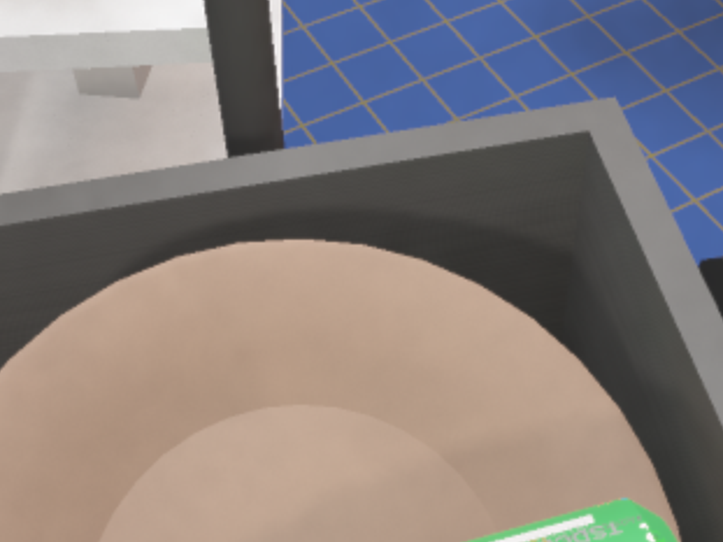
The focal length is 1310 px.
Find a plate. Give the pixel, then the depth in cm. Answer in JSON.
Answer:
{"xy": [212, 489], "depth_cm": 37.1}

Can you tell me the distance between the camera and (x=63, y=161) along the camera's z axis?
639 mm

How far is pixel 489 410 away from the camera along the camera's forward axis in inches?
15.13

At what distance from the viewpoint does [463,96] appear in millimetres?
682

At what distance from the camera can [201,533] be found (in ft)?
1.200

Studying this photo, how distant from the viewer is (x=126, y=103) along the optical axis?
2.181 ft

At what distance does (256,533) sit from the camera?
36.8 centimetres

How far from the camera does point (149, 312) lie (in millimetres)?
374
